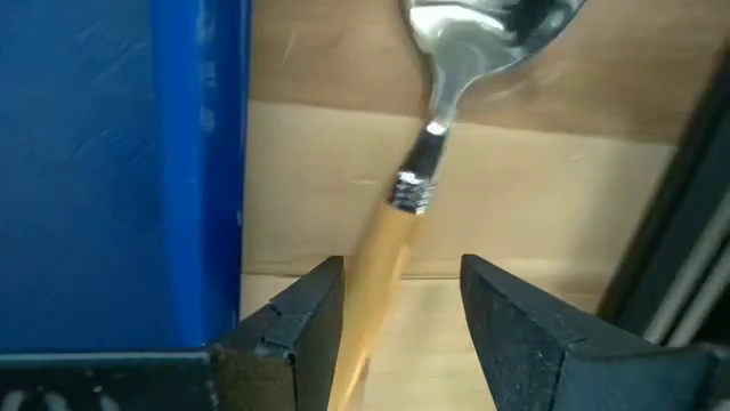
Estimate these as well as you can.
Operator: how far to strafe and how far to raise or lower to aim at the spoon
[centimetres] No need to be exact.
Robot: Right 2 cm / up 6 cm.
